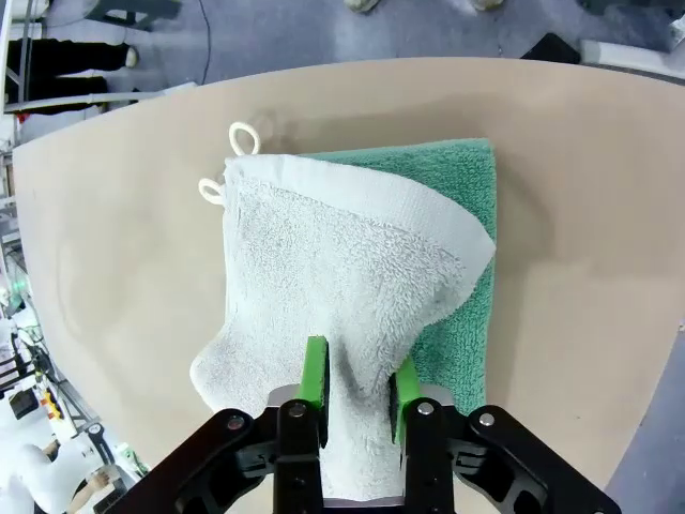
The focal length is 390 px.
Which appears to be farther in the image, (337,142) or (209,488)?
(337,142)

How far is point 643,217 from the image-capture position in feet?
0.47

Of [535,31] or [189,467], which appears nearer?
[189,467]

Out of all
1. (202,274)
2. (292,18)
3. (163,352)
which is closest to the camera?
(202,274)

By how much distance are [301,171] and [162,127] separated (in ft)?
0.71

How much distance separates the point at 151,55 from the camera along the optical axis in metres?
1.64

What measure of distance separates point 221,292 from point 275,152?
0.437 ft

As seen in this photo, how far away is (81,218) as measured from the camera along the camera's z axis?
463mm

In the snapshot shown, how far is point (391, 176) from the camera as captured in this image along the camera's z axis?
0.481 ft

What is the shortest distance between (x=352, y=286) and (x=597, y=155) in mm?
131

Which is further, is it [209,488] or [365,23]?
[365,23]

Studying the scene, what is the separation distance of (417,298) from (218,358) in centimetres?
14.4

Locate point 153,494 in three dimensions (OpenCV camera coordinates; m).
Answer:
(-0.044, 0.052, 0.070)

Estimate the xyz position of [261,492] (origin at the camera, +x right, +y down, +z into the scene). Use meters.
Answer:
(-0.095, 0.258, 0.386)

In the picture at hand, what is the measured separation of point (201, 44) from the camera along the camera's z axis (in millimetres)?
1433

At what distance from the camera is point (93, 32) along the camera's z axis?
1952 millimetres

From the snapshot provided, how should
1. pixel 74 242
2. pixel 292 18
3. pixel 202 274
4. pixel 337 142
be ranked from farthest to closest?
pixel 292 18
pixel 74 242
pixel 202 274
pixel 337 142

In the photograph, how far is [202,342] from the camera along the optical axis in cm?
35.4

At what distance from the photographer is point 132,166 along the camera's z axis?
0.35 meters

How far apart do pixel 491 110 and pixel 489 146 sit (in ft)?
0.09

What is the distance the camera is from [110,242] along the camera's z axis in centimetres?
41.9

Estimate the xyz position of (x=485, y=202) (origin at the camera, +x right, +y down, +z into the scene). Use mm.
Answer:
(64, -29, 166)

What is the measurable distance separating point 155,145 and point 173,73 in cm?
162.7
